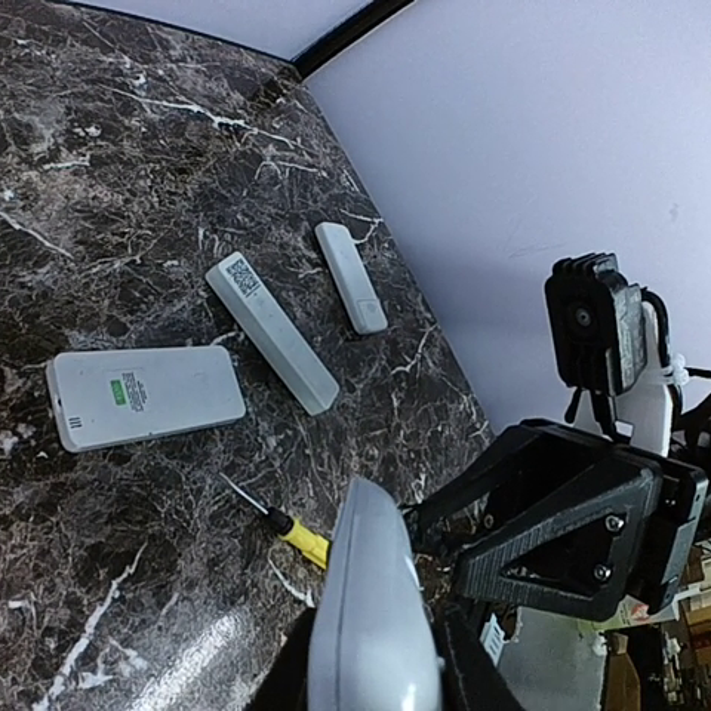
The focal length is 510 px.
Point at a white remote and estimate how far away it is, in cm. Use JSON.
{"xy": [347, 267], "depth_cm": 55.2}
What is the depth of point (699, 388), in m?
0.664
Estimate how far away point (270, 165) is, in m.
0.536
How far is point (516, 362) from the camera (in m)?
0.783
